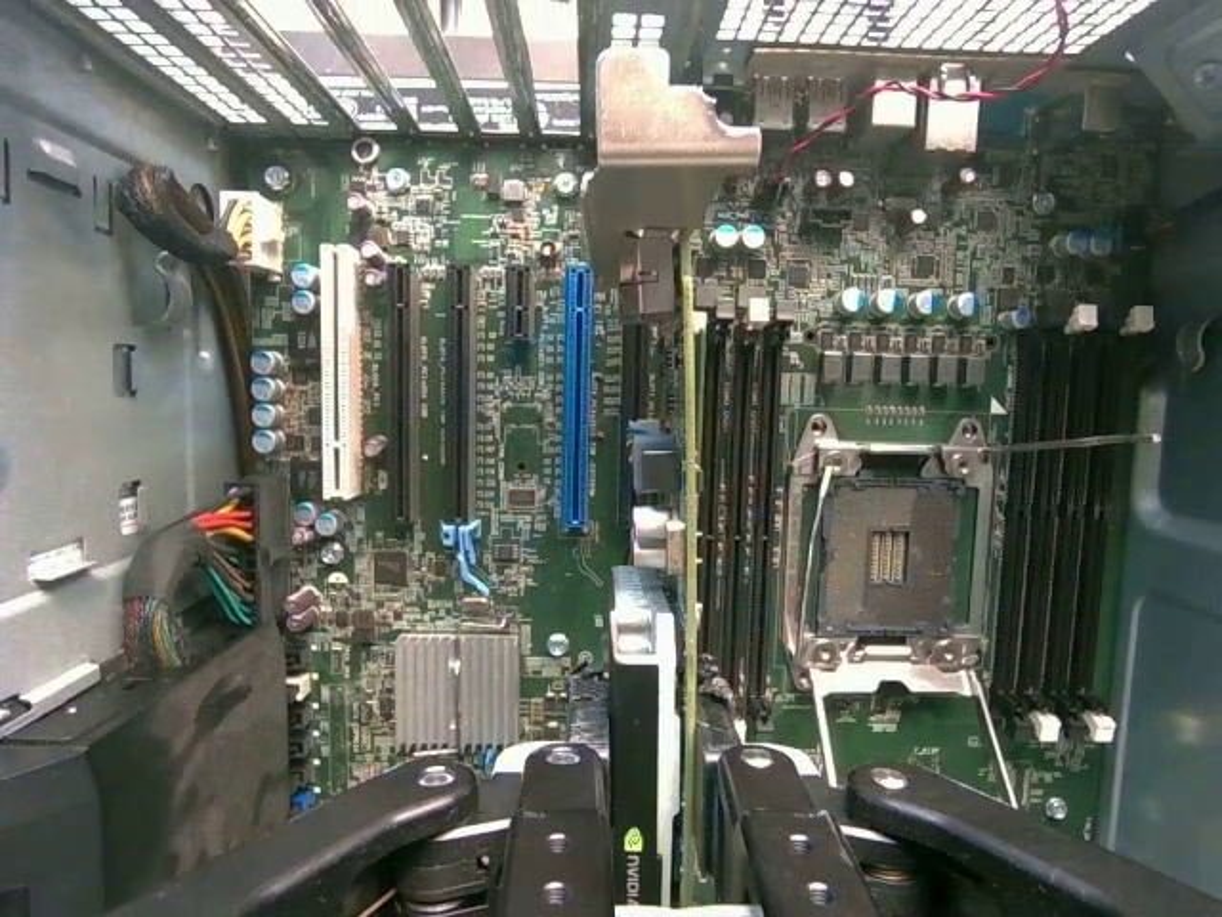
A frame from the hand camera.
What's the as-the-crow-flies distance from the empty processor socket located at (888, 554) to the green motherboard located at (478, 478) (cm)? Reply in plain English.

Between the empty processor socket and the green motherboard, the distance is 15.4 centimeters.

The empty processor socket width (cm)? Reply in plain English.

Measured across, the empty processor socket comes to 5.1 centimeters.

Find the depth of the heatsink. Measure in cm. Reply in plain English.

The heatsink sits 27.6 centimeters from the camera.

